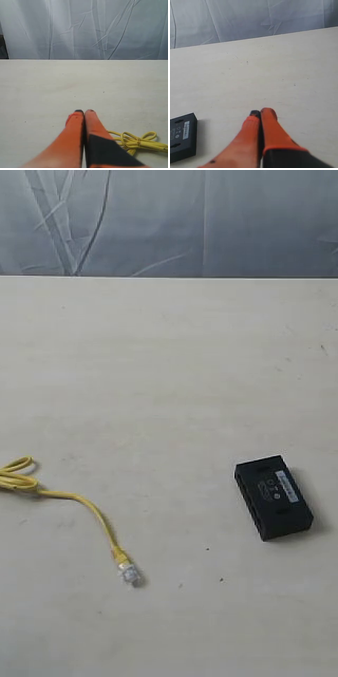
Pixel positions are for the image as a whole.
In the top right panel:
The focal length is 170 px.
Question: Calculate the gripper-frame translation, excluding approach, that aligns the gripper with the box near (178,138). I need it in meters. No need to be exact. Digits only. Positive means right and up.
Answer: [-0.14, -0.13]

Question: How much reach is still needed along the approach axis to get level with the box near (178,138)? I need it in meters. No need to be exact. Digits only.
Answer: 0.15

